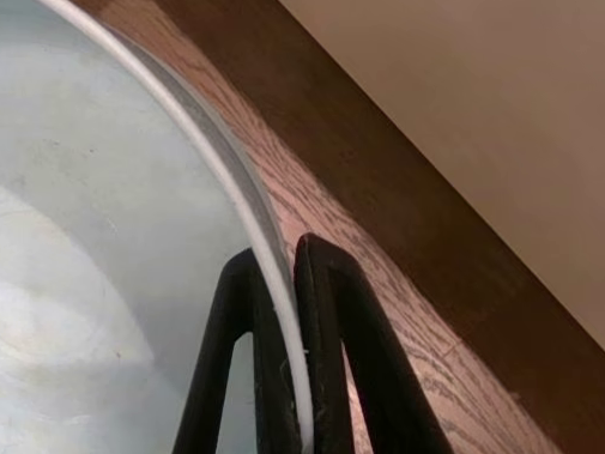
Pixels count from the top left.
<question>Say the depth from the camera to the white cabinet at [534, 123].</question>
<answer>approx. 50.3 cm</answer>
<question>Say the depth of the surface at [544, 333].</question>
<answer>approx. 71.8 cm</answer>
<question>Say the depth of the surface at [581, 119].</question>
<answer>approx. 46.5 cm</answer>
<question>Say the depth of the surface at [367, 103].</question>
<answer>approx. 76.9 cm</answer>
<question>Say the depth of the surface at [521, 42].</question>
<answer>approx. 46.7 cm</answer>
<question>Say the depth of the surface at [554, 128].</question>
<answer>approx. 49.1 cm</answer>
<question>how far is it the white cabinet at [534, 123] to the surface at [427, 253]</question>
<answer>approx. 24.7 cm</answer>
